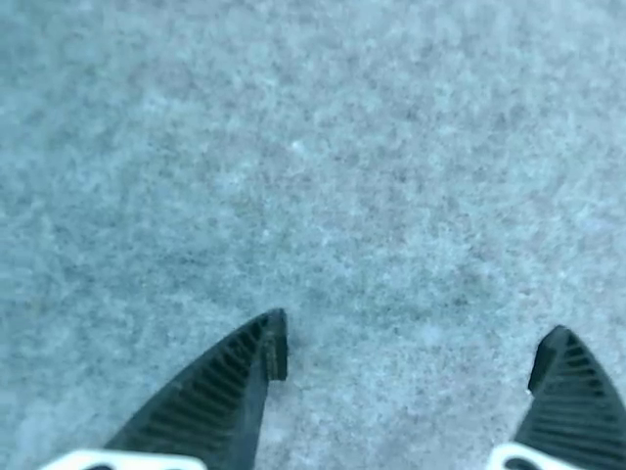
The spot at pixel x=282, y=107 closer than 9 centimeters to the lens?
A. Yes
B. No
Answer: B. No
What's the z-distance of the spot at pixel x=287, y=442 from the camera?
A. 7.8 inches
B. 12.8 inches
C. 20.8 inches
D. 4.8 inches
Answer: D. 4.8 inches
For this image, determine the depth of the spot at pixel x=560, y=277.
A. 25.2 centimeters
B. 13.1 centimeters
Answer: B. 13.1 centimeters
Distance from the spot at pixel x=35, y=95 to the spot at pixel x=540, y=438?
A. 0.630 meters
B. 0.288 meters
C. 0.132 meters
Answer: C. 0.132 meters
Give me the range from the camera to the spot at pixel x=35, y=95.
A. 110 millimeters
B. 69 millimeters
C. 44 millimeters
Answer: A. 110 millimeters
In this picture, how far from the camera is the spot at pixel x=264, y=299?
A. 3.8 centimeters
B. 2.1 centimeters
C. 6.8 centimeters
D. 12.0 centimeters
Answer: D. 12.0 centimeters
